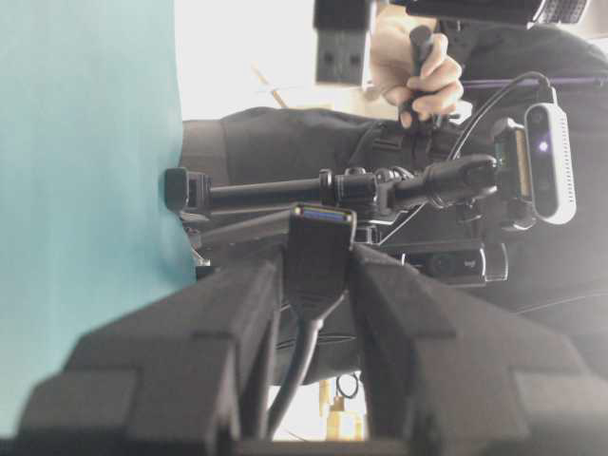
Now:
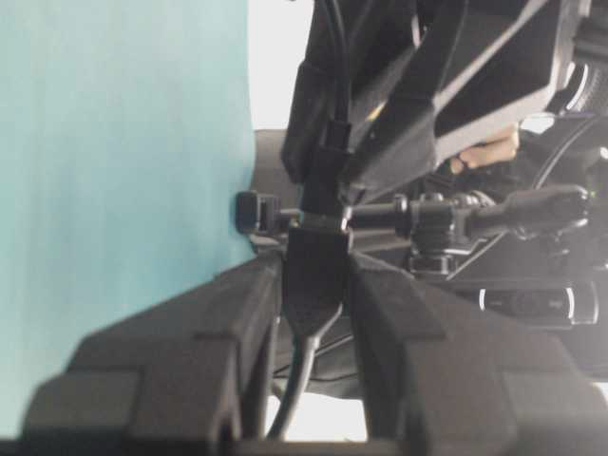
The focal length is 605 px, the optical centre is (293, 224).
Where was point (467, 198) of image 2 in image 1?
[389, 172]
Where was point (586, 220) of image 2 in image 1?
[496, 187]
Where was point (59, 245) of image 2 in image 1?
out of view
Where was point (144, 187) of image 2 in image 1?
[71, 161]
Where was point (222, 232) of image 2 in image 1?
[152, 210]
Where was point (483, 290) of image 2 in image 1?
[404, 254]
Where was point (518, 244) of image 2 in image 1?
[437, 212]
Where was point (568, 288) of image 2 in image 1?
[481, 248]
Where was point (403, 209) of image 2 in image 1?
[328, 183]
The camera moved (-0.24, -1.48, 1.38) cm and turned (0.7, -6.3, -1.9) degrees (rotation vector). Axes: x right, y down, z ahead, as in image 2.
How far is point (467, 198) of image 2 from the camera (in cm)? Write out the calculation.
Match in image 1: (389, 172)
Lens distortion: small
Corrected for the turn = (389, 172) rotated by (-0.7, 6.3, 1.9) degrees = (460, 183)
Disparity in y = 183 - 198 = -15 px
Pixels from centre = 183 - 224 = -41 px
Depth = (focal length × move down - pixels from centre × move ahead) / disparity = (605 × (-1.48) - (-41) × 1.38) / (-15) = (-895.4 - (-56.58)) / (-15) = -838.82 / (-15) = 55.9 cm
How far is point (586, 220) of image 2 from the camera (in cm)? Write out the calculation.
Match in image 1: (496, 187)
Lens distortion: small
Corrected for the turn = (496, 187) rotated by (-0.7, 6.3, 1.9) degrees = (574, 201)
Disparity in y = 201 - 220 = -19 px
Pixels from centre = 201 - 224 = -23 px
Depth = (focal length × move down - pixels from centre × move ahead) / disparity = (605 × (-1.48) - (-23) × 1.38) / (-19) = (-895.4 - (-31.74)) / (-19) = -863.66 / (-19) = 45.5 cm
